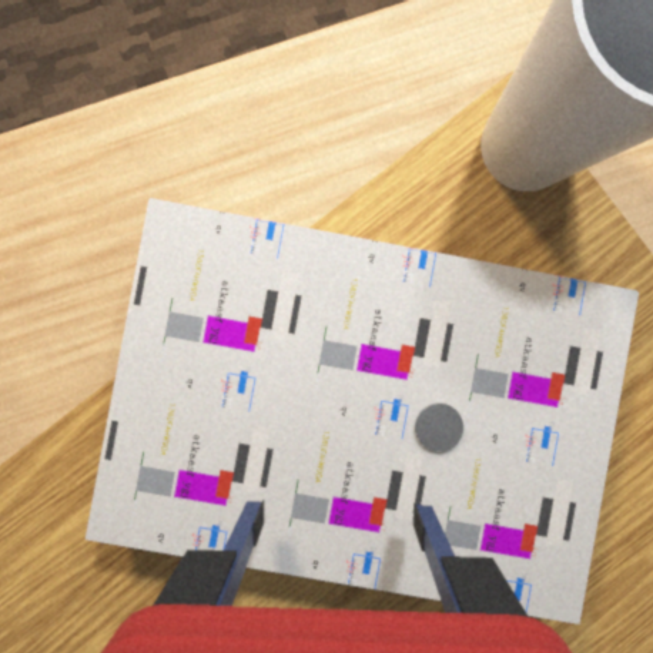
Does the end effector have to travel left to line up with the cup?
Nope.

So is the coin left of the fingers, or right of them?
Right.

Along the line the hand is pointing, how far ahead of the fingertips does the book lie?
27mm.

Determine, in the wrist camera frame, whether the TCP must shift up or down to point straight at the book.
Up.

